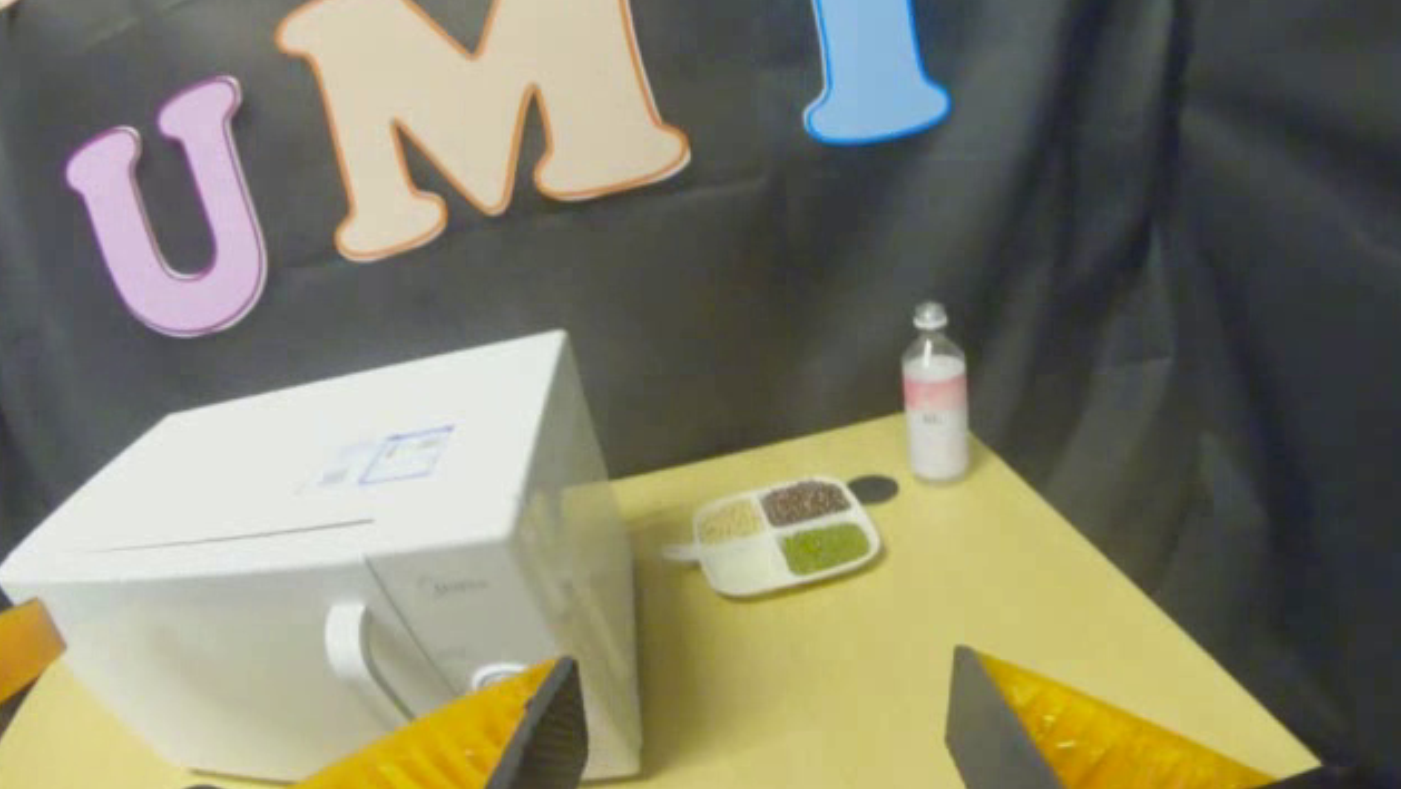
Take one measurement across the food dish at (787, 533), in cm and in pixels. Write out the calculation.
True size ≈ 16.1 cm
Edge pixels: (690, 558), (870, 517)
Size in pixels = sqrt((870 - 690)^2 + (558 - 517)^2) = 185 px
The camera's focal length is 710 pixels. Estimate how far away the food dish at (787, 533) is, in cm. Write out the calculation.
Depth = focal length * true size / size in pixels = 710 * 16.1 / 185 = 61.8 cm
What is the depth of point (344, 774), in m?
0.08
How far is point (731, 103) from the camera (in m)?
0.62
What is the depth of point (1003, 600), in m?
0.48
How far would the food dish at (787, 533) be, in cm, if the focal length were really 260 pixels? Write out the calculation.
Depth = focal length * true size / size in pixels = 260 * 16.1 / 185 = 22.6 cm
